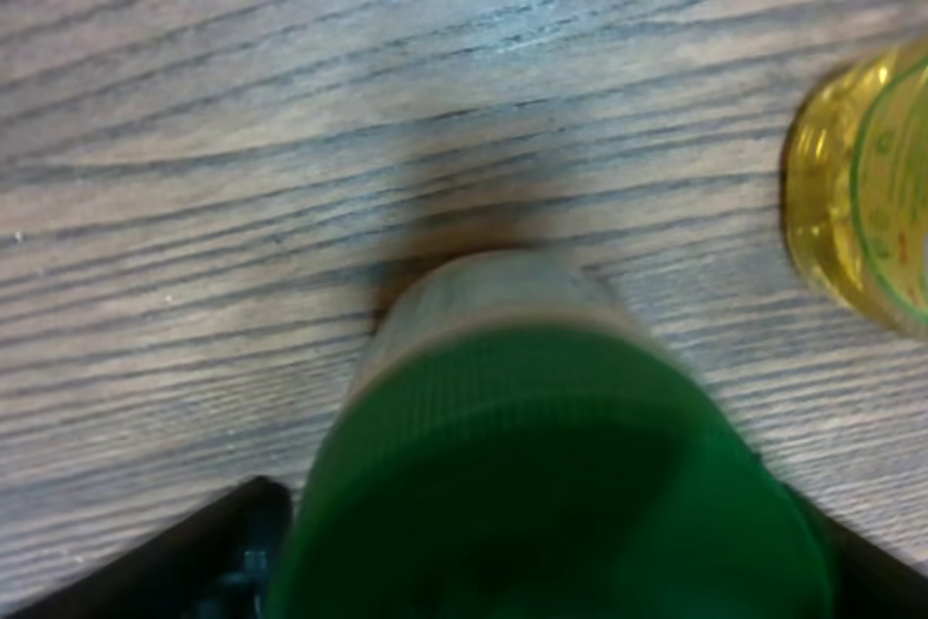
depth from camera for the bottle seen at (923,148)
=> 0.094 m
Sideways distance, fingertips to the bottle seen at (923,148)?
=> 0.071 m right
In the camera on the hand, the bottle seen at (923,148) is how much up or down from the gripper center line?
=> 0.056 m up
